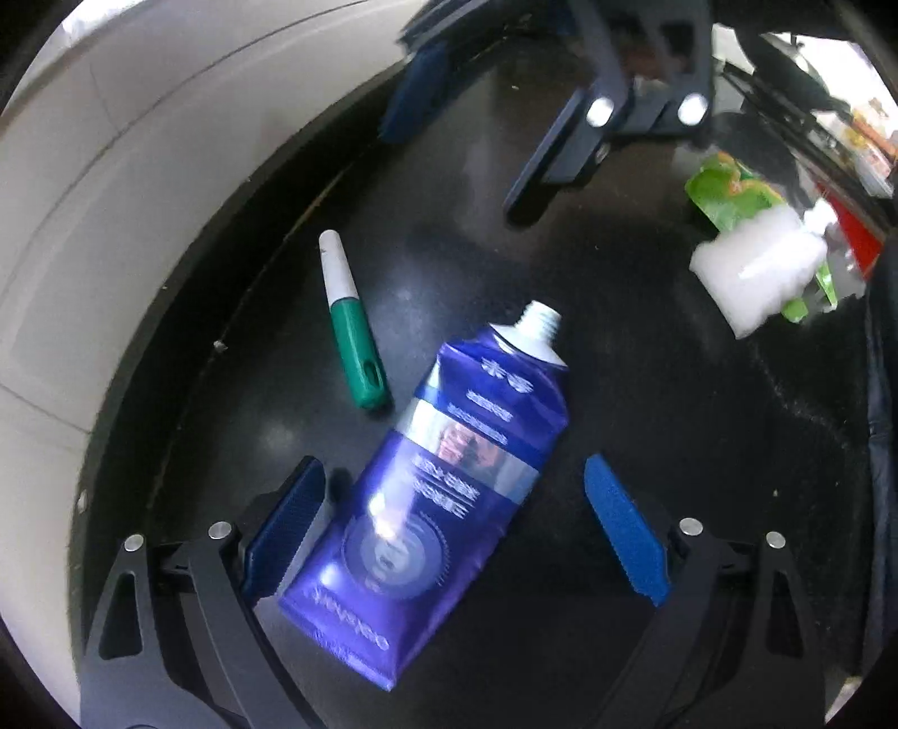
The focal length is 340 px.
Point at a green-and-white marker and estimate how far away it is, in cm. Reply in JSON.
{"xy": [350, 331], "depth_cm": 13.5}
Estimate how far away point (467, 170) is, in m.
0.194
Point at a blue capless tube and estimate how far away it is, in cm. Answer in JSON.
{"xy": [443, 483], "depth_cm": 10.8}
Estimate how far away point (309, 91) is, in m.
0.152
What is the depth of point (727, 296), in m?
0.123
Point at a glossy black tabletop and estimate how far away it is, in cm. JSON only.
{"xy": [645, 348], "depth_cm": 13.7}
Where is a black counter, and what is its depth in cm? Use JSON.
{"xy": [645, 404], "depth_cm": 12.7}
